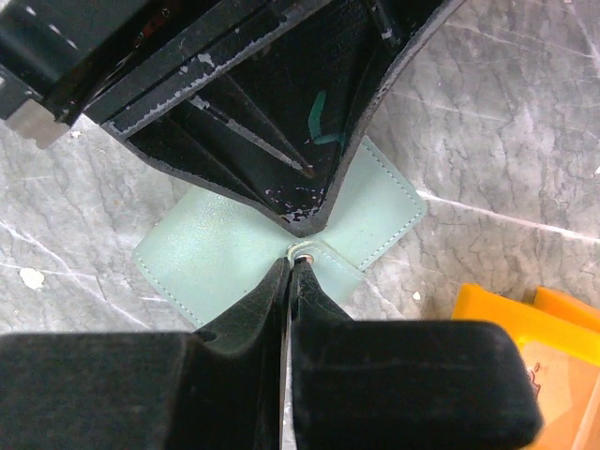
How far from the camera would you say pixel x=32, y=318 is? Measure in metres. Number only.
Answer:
0.171
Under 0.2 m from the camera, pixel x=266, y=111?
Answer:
yep
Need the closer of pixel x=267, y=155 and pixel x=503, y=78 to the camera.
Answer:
pixel x=267, y=155
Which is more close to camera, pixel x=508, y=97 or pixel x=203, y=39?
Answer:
pixel x=203, y=39
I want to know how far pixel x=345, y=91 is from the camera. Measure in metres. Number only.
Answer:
0.090
